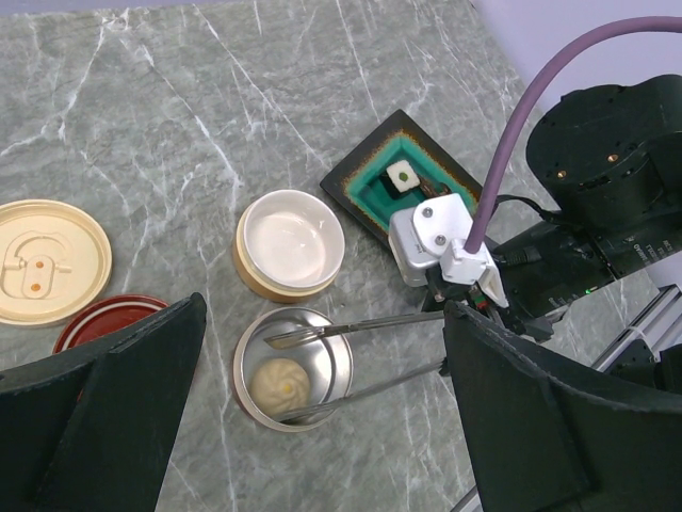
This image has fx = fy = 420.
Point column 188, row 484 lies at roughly 367 mm from the camera.
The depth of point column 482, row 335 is 109 mm.
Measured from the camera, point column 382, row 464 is 442 mm away.
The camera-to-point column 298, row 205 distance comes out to 463 mm.
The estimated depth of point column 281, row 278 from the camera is 445 mm.
